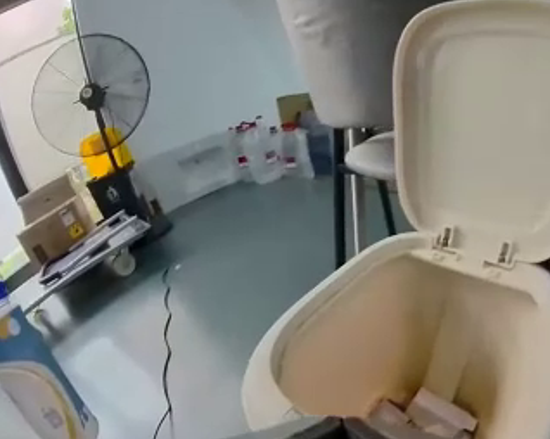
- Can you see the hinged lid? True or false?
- True
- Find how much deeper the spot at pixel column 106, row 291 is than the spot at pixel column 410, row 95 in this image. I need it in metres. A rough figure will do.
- Approximately 1.2 m.
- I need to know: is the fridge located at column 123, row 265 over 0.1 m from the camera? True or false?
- I can't find the fridge in this picture.
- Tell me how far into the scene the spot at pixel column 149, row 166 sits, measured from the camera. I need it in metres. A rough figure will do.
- The spot at pixel column 149, row 166 sits about 2.5 m away.
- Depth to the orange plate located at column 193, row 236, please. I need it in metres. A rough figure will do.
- I don't see the orange plate anywhere in the frame.
